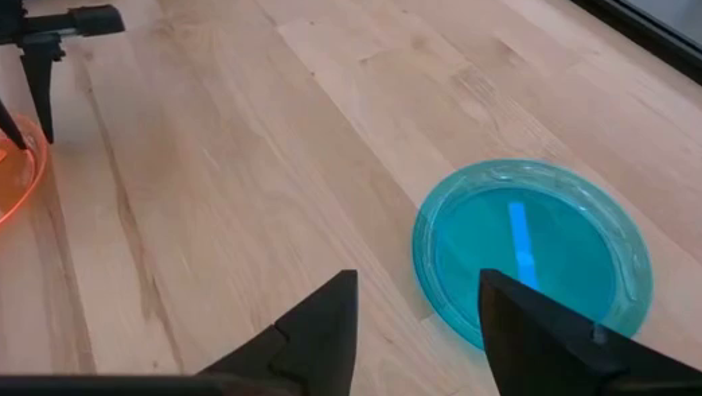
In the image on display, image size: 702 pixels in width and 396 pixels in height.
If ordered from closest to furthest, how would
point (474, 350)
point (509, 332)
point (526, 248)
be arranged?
point (509, 332)
point (474, 350)
point (526, 248)

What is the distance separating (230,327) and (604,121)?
341mm

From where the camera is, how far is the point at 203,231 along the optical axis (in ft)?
1.064

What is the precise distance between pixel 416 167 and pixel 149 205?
0.681 ft

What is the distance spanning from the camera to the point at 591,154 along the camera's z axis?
0.345 metres

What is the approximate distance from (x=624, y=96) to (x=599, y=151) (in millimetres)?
77

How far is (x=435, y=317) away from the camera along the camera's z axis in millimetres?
276

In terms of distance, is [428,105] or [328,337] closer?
[328,337]

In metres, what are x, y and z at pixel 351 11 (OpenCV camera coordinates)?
(0.002, -0.200, 0.475)

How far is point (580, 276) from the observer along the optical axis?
0.283 metres

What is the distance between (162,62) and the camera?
440 millimetres

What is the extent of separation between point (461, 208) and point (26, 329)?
0.304m

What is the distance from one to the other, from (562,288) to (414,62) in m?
0.250

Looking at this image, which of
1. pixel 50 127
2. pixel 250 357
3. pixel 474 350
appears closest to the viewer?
pixel 250 357

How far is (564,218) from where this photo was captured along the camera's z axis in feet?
1.015

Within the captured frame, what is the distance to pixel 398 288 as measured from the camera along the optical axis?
0.289 m

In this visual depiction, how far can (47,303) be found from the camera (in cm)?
29.8

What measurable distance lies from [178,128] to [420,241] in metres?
0.231

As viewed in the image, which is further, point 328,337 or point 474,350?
point 474,350

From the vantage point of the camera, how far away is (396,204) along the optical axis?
1.080ft

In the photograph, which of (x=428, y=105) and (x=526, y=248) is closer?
(x=526, y=248)

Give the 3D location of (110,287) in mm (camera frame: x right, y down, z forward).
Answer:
(-163, 61, 302)

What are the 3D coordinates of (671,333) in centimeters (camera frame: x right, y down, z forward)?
(20.1, 8.5, 25.8)
